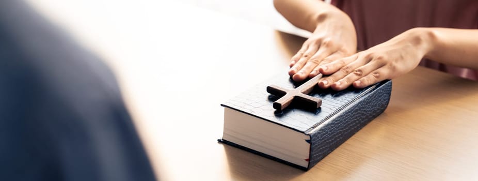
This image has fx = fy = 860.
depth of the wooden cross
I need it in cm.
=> 119.0 cm
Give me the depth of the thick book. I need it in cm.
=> 114.0 cm
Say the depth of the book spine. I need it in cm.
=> 121.4 cm
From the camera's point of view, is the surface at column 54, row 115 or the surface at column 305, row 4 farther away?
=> The surface at column 305, row 4
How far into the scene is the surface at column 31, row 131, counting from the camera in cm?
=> 61.4 cm
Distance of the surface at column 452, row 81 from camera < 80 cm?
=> No
